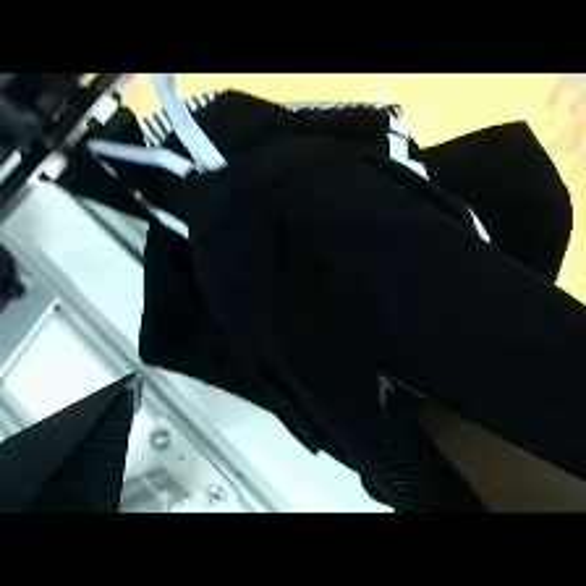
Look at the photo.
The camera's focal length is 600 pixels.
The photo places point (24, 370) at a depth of 0.66 metres.
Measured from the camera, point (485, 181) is 0.50 metres away.
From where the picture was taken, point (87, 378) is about 0.62 metres away.
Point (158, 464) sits 0.57 metres from the camera.
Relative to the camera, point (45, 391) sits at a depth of 0.64 metres.
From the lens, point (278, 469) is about 0.53 metres away.
